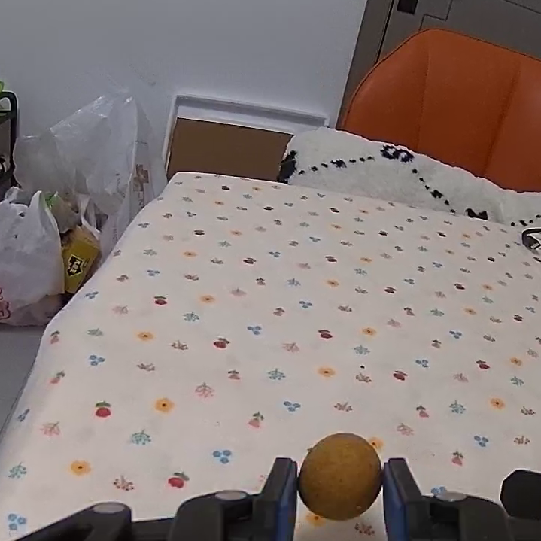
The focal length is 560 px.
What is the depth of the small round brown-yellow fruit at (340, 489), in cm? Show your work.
Physical size ≈ 2.5 cm
Edge pixels: (340, 433), (340, 521)
Size in the image = 521 − 433 = 88 px
Distance = focal length × physical size / size in the image = 560 × 2.5 / 88 = 15.9 cm
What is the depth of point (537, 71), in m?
0.859
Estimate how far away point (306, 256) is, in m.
0.366
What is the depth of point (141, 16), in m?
1.343
